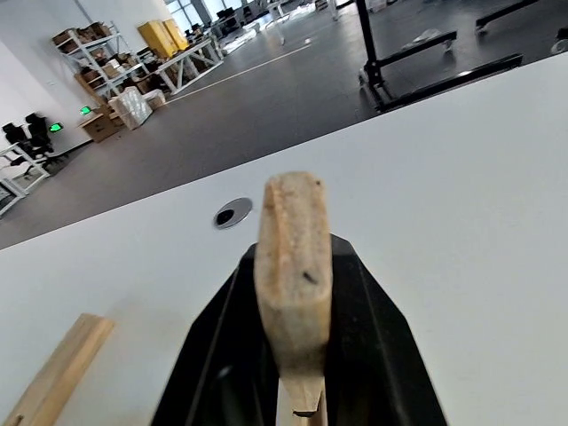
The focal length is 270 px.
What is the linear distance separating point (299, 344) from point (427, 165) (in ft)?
0.88

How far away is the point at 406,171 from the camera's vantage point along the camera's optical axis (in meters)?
0.28

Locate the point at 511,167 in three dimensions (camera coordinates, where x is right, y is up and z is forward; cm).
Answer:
(19.3, 5.2, 23.5)

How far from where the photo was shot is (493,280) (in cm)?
17.9

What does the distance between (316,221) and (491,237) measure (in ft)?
0.65

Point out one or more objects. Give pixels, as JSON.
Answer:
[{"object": "wooden leg", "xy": [292, 256]}]

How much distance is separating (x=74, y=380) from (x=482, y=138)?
0.46 meters

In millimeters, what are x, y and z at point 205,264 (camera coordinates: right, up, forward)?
(-96, -42, 303)

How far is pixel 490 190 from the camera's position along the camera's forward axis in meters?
0.23

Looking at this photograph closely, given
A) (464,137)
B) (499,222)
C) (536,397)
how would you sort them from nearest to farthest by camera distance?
(536,397) → (499,222) → (464,137)

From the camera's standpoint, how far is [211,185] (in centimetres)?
42.7

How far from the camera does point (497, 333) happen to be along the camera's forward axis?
0.16m

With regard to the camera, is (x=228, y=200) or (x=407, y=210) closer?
(x=407, y=210)

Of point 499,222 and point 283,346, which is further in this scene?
point 499,222

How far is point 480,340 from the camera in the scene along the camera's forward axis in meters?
0.16

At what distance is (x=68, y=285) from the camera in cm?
38.6

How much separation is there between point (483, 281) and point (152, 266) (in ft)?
1.12

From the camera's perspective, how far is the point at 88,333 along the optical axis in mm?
274
